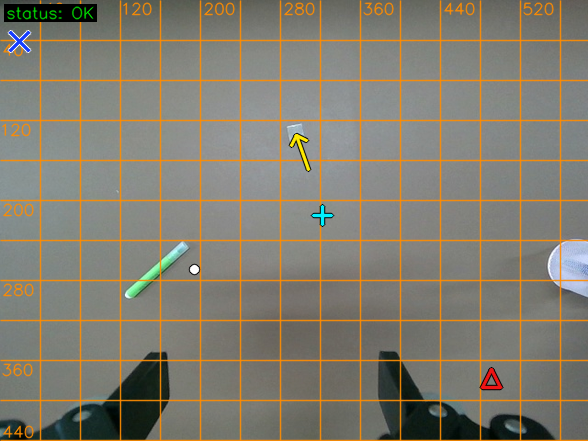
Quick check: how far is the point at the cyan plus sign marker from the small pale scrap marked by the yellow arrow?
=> 13.3 cm.
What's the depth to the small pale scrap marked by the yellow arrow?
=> 55.9 cm.
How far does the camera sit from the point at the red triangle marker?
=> 58.0 cm.
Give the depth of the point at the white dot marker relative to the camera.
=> 58.3 cm.
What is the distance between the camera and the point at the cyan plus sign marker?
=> 56.8 cm.
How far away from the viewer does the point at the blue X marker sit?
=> 56.4 cm.
